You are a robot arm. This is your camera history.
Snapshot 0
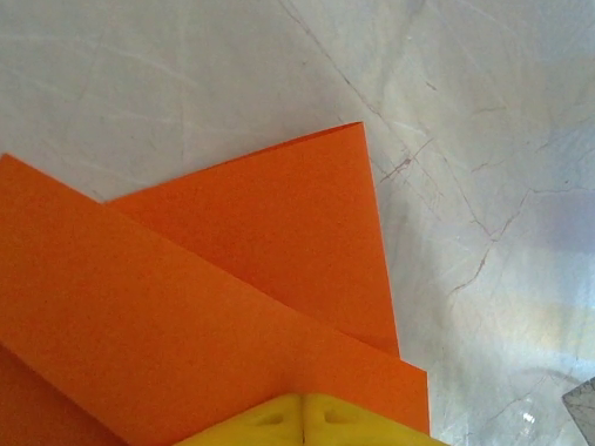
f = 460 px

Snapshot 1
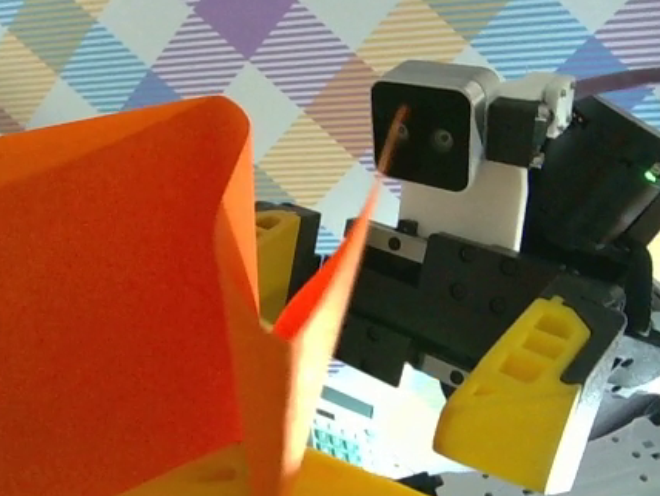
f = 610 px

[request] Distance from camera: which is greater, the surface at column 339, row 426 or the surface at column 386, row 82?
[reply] surface at column 339, row 426
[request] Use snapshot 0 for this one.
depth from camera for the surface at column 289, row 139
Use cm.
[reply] 9.2
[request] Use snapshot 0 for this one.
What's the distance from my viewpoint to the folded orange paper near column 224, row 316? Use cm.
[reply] 7.9
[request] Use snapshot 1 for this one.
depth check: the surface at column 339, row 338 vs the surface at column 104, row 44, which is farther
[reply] surface at column 104, row 44
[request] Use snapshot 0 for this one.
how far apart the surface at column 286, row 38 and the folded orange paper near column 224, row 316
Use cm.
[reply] 5.4
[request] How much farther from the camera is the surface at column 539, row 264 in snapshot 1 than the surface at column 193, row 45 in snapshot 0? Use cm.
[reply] 14.5
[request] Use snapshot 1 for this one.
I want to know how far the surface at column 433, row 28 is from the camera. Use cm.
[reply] 67.4
